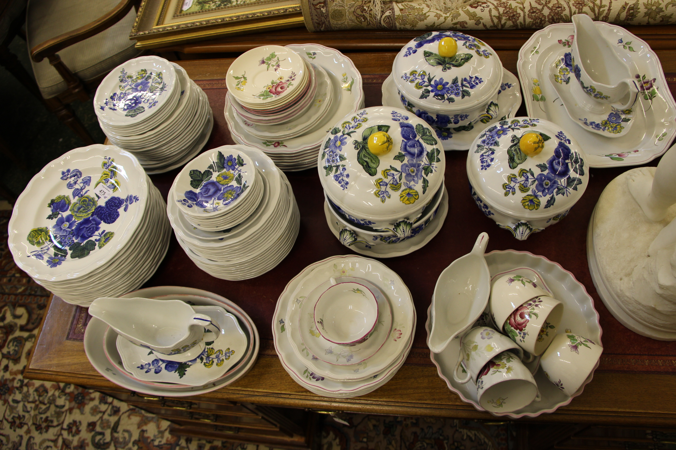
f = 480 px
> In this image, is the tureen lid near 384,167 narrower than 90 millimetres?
Nope
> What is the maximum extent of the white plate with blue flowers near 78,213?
290 millimetres
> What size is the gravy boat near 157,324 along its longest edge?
224 millimetres
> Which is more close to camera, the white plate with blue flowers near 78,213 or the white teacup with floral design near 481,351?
The white teacup with floral design
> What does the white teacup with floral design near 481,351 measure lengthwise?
91 millimetres
